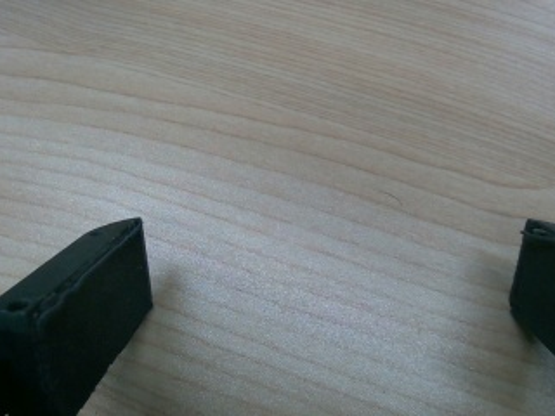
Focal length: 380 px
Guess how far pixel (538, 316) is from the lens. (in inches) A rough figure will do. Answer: ~3 in
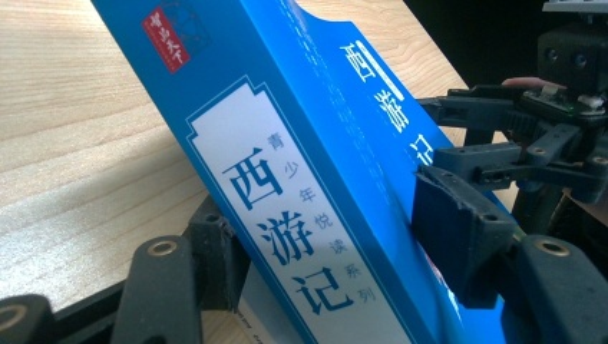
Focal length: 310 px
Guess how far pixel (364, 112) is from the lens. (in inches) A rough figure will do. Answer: ~6 in
